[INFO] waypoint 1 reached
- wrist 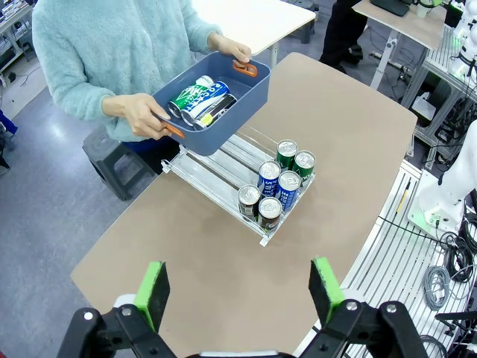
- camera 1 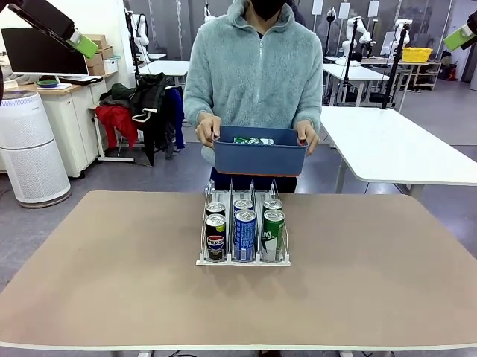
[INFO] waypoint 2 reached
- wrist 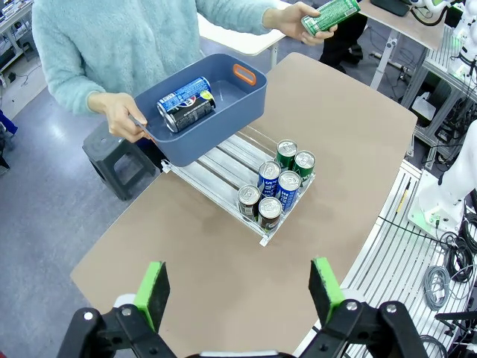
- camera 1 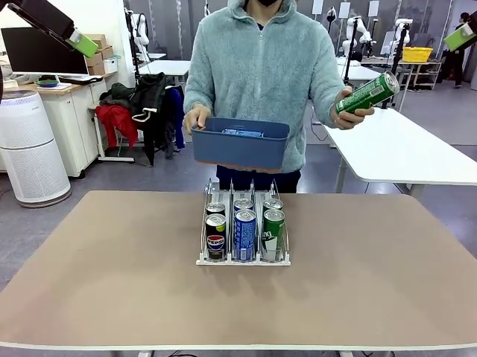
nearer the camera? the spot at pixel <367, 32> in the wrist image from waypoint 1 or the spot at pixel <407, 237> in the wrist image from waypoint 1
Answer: spot at pixel <407, 237> in the wrist image from waypoint 1
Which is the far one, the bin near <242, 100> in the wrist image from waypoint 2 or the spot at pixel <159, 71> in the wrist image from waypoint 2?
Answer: spot at pixel <159, 71> in the wrist image from waypoint 2
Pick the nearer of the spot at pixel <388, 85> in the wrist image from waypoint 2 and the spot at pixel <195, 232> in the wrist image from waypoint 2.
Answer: spot at pixel <195, 232> in the wrist image from waypoint 2
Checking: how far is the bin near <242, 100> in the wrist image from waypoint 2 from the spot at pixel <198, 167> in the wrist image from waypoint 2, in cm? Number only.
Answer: 29
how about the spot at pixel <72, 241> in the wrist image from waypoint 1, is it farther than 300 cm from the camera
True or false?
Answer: false
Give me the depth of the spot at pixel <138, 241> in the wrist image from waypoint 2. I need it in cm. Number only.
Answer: 69
